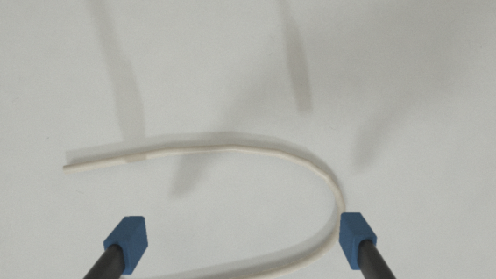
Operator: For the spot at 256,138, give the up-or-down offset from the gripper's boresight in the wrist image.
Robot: up 2.9 centimetres
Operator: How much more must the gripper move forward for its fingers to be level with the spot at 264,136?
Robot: about 5.8 centimetres
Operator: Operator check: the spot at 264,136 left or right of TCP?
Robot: right
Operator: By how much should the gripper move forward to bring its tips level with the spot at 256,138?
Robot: about 5.7 centimetres
